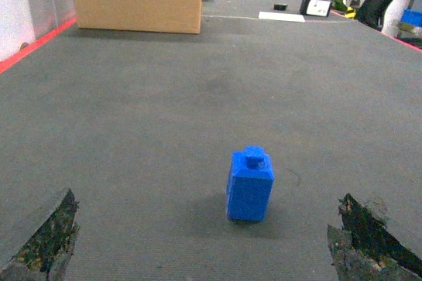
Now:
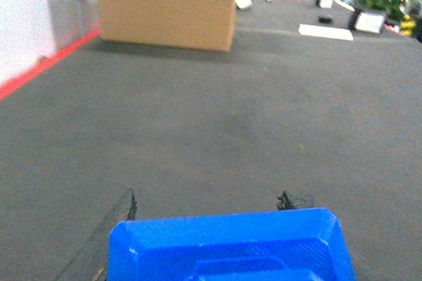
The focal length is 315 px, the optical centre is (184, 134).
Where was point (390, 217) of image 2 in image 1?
[347, 137]
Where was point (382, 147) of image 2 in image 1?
[336, 95]
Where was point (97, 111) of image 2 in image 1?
[91, 82]
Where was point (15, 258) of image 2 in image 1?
[51, 184]
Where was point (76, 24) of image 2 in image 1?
[51, 13]
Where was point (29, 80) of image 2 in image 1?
[16, 61]
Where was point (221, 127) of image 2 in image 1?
[203, 88]
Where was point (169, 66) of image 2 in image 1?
[147, 46]
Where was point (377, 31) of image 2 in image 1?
[325, 14]
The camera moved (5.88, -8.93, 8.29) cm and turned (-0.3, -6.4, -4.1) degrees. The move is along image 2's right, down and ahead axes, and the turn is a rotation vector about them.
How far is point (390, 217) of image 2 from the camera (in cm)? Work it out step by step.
Same point in image 1: (347, 137)
Lens distortion: small
Corrected for the turn = (347, 137) rotated by (0.3, 6.4, 4.1) degrees = (394, 149)
Shift in y = 149 - 217 = -68 px
Pixels from centre = 149 - 134 = 15 px
Depth = (focal length · move down - pixels from centre · move ahead) / shift = (315 · (-8.93) - 15 · 8.29) / (-68) = (-2812.95 - 124.35) / (-68) = -2937.3 / (-68) = 43.2 cm
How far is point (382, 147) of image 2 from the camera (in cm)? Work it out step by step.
Same point in image 1: (336, 95)
Lens distortion: small
Corrected for the turn = (336, 95) rotated by (0.3, 6.4, 4.1) degrees = (385, 104)
Shift in y = 104 - 147 = -43 px
Pixels from centre = 104 - 134 = -30 px
Depth = (focal length · move down - pixels from centre · move ahead) / shift = (315 · (-8.93) - (-30) · 8.29) / (-43) = (-2812.95 - (-248.7)) / (-43) = -2564.25 / (-43) = 59.6 cm
